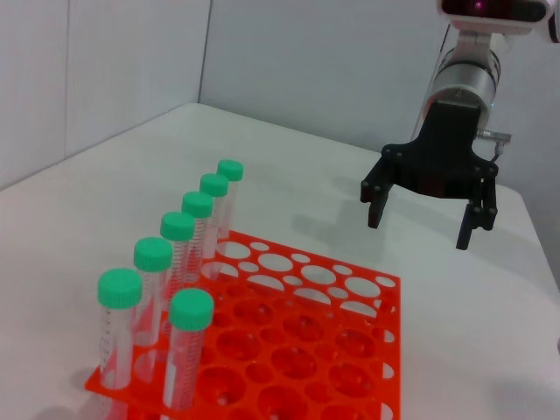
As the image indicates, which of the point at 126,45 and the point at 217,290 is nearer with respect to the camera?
the point at 217,290

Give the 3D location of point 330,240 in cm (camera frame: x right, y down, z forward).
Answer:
(6.3, 3.2, 59.9)

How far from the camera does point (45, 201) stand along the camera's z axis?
0.543m

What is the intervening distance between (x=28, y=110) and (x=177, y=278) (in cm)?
31.4

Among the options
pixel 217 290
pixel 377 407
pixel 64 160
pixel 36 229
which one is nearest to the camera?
pixel 377 407

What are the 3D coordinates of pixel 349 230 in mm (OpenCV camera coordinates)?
(89, 22, 629)

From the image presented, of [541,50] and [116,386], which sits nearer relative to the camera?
[116,386]

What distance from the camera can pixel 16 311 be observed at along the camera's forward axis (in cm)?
39.7

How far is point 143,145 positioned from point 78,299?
13.45 inches

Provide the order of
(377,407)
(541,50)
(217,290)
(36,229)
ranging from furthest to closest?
(541,50) → (36,229) → (217,290) → (377,407)

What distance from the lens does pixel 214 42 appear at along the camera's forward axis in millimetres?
914

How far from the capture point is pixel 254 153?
79.0 cm

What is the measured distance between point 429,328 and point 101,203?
35.1 cm

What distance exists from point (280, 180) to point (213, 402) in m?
0.452

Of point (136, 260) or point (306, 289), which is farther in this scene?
point (306, 289)

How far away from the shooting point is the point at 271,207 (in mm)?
641

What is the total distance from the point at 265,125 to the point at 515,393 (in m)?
0.608

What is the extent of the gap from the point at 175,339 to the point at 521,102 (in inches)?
30.67

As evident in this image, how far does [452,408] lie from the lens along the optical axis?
40.5cm

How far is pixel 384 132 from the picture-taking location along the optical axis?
90.8cm

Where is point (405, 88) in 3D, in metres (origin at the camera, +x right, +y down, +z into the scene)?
(0.214, -0.201, 0.872)

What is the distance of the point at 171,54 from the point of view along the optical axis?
2.648 feet

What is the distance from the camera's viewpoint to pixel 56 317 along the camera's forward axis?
40.1 cm
